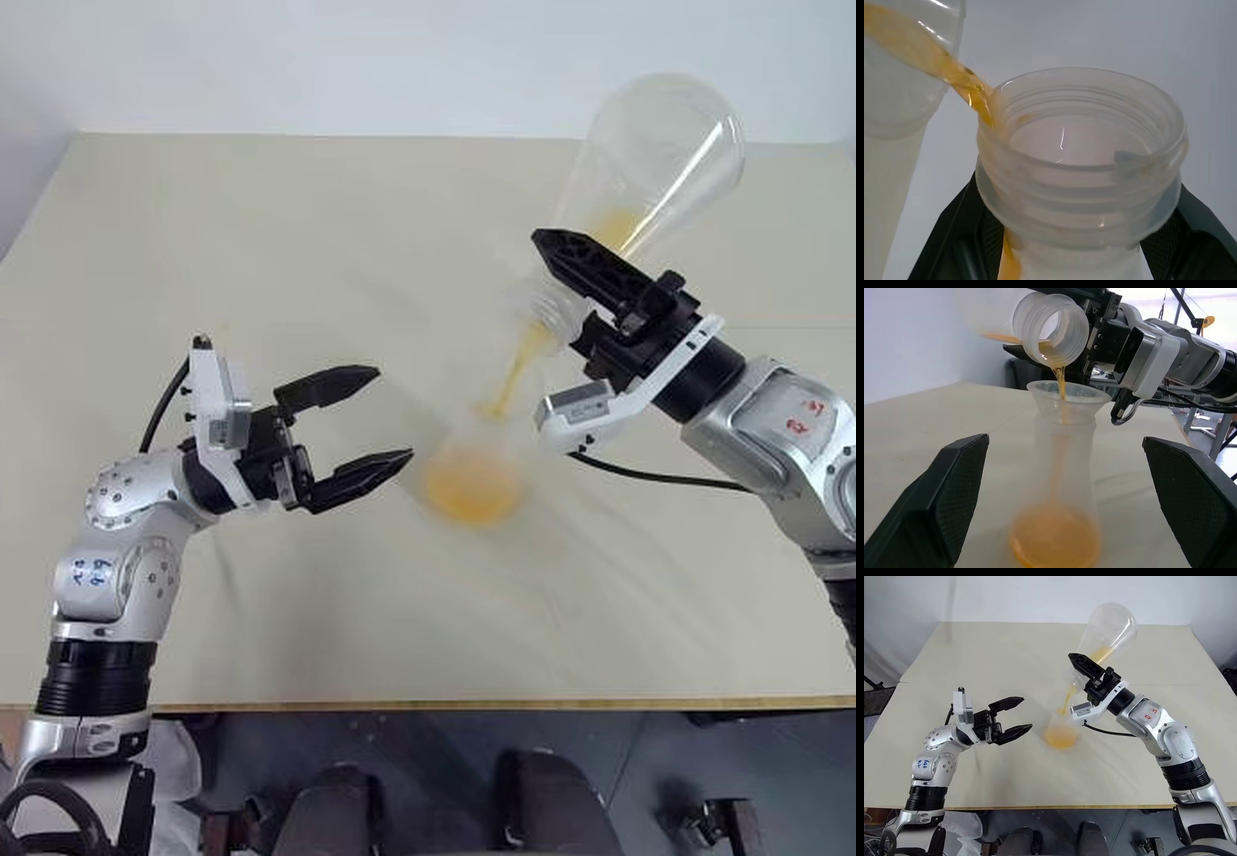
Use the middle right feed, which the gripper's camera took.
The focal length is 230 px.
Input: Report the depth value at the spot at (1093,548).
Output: 21.4 cm
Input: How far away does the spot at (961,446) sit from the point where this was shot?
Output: 7.8 cm
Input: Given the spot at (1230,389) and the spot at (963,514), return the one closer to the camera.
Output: The spot at (963,514)
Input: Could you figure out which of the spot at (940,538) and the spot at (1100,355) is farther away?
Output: The spot at (1100,355)
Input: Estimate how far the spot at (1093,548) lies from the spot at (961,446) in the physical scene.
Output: 18.7 cm
